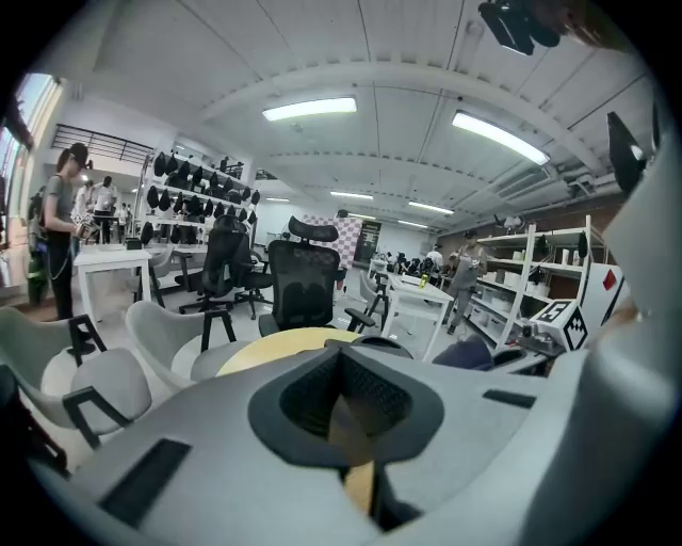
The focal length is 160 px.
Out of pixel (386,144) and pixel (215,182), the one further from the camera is pixel (386,144).
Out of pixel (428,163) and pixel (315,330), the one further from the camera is pixel (428,163).
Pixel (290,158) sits 10.8 feet from the camera.
